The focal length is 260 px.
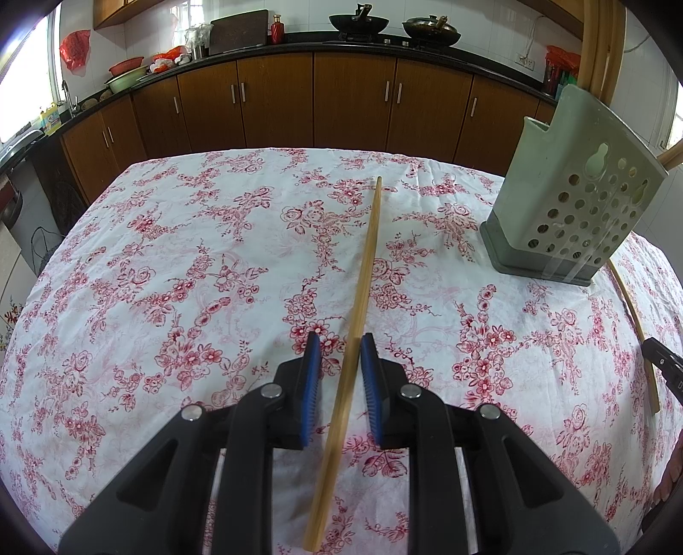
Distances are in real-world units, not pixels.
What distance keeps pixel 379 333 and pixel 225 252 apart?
116mm

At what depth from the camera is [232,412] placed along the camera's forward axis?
7.1 centimetres

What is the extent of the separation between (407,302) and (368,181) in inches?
5.28

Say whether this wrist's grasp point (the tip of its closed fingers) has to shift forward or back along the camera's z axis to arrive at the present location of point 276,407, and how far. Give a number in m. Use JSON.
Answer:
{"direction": "back", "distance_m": 0.059}

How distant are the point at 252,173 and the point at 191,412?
0.234 meters

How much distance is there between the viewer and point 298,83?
982 millimetres

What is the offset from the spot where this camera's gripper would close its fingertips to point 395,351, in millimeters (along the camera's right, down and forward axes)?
(29, 3, 1)

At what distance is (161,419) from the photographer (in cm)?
9.7

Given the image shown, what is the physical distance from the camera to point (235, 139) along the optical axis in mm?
1222

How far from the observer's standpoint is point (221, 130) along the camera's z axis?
117.1 centimetres

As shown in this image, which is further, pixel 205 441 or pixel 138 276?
pixel 138 276

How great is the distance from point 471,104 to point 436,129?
24.3 cm

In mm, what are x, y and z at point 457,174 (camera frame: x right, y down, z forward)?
(133, -118, 260)

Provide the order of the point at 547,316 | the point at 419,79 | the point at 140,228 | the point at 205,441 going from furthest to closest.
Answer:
the point at 419,79, the point at 140,228, the point at 547,316, the point at 205,441

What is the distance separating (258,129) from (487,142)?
122.3cm

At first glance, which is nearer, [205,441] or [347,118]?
[205,441]

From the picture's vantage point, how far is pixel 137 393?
0.335 ft

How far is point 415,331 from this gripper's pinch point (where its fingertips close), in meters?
0.043

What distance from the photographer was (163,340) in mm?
125

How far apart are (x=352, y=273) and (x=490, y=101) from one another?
4.541 feet

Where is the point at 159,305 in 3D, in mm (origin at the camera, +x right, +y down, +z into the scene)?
(-116, 17, 139)

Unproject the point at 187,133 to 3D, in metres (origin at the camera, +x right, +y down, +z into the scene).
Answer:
(-0.890, -0.843, 1.166)

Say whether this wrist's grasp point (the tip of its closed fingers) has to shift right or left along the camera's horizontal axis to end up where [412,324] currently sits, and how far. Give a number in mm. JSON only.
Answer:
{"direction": "right", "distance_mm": 40}

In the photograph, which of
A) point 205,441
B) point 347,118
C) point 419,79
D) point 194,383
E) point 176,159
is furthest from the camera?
point 347,118

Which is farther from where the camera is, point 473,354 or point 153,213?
point 153,213

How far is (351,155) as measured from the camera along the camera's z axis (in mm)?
269

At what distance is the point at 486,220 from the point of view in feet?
0.689
